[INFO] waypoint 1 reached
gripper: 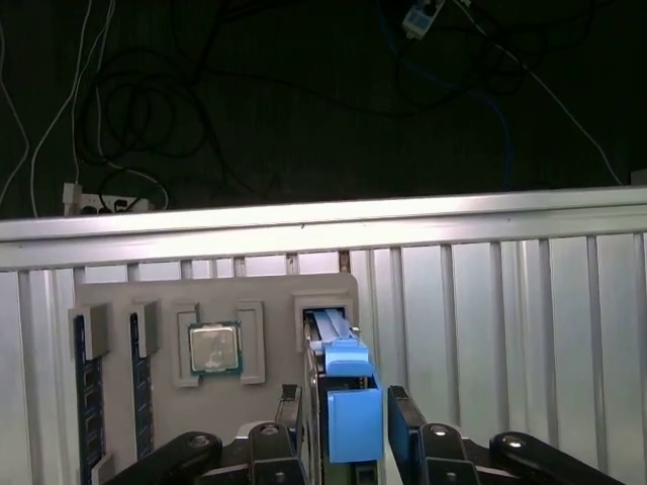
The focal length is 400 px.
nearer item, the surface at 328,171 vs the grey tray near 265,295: The grey tray near 265,295.
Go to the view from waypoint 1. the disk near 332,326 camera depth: 8.7 inches.
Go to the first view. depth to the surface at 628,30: 46.3 inches.
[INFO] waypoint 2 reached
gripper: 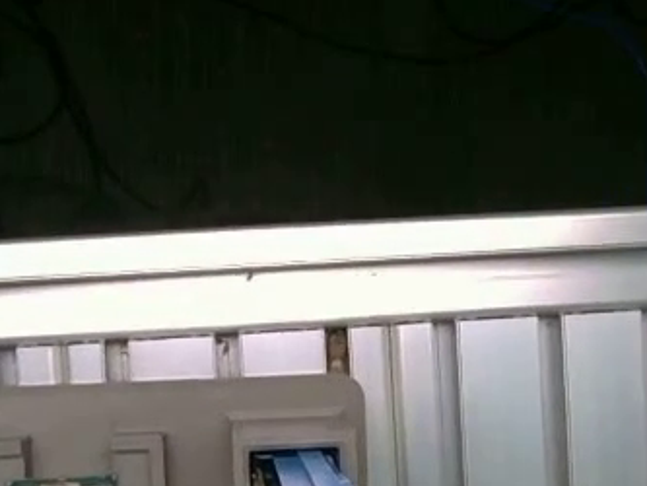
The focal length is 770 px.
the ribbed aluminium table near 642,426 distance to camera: 11.3 inches.
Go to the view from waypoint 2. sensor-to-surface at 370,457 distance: 10.9 inches.
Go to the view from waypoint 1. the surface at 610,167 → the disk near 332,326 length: 52.1 inches.
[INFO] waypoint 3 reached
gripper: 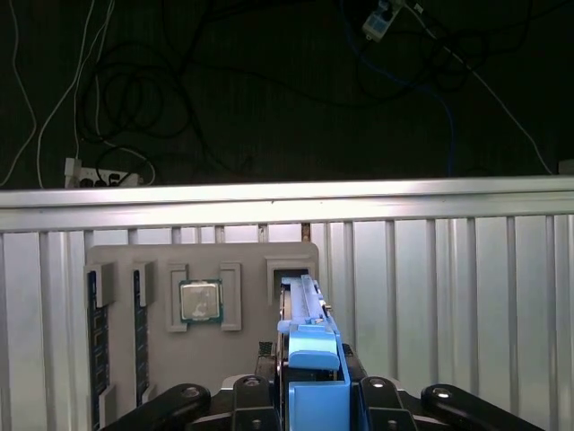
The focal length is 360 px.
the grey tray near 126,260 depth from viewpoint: 12.3 inches.
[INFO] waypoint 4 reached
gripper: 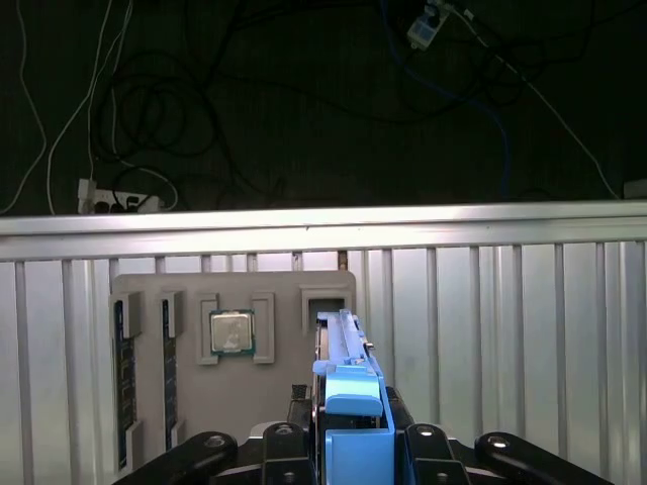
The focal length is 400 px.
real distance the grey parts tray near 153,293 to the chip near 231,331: 3.0 inches.
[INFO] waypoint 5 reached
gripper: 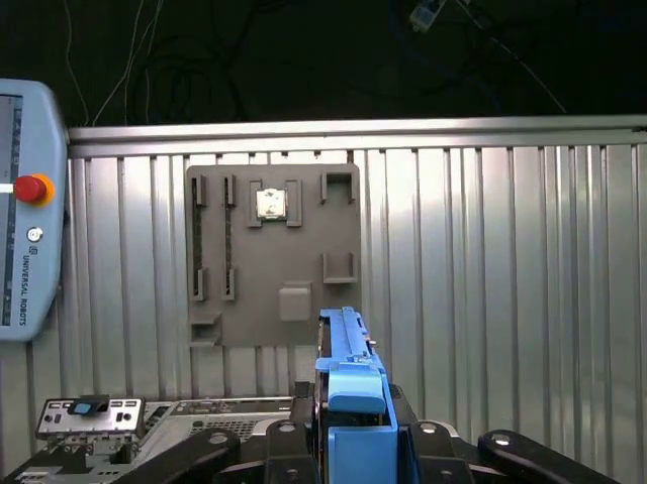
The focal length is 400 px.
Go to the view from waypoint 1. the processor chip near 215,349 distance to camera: 11.0 inches.
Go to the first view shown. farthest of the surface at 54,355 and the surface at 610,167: The surface at 610,167.
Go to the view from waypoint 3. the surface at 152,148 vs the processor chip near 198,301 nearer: The processor chip near 198,301.
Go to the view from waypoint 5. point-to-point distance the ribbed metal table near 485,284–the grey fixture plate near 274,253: 10.3 inches.
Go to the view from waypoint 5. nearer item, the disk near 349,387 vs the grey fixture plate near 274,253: The disk.
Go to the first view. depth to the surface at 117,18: 43.5 inches.
